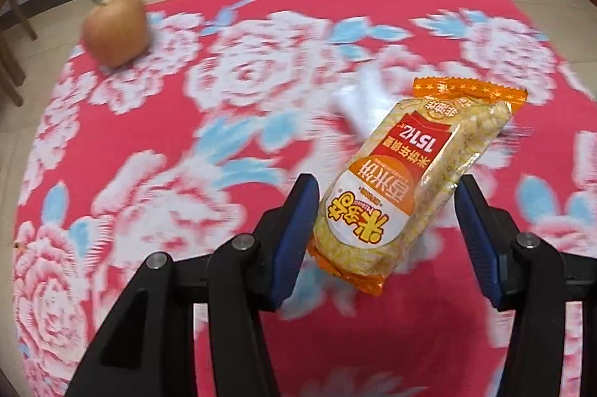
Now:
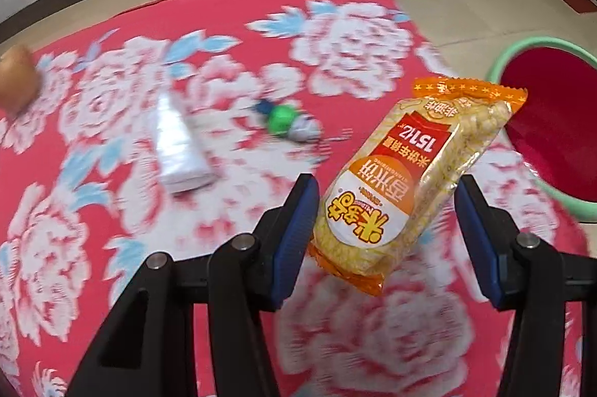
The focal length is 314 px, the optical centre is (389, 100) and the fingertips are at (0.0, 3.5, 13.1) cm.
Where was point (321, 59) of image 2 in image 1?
[491, 64]
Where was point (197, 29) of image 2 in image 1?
[359, 15]
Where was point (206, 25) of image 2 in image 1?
[368, 13]
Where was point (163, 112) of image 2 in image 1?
[374, 91]
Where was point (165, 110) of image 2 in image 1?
[376, 90]
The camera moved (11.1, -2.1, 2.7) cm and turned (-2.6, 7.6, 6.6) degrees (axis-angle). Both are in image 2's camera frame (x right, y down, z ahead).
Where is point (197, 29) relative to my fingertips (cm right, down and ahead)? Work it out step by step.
Match in image 1: (359, 15)
Lens distortion: too large to triangulate
Depth ≈ 26.0 cm
Right of the camera ≈ -18.9 cm
Down from the camera ≈ -7.0 cm
From the fingertips = (right, down, depth) - fingertips = (-18.9, -7.0, 26.0) - (0.0, 3.5, 13.1) = (-18.9, -10.5, 12.9) cm
Between the fingers? no
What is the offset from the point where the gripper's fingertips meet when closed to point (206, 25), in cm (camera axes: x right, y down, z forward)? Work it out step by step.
Match in image 1: (368, 13)
Lens distortion: too large to triangulate
Depth ≈ 26.6 cm
Right of the camera ≈ -18.1 cm
Down from the camera ≈ -7.4 cm
From the fingertips = (right, down, depth) - fingertips = (-18.1, -7.4, 26.6) - (0.0, 3.5, 13.1) = (-18.1, -10.9, 13.5) cm
Between the fingers? no
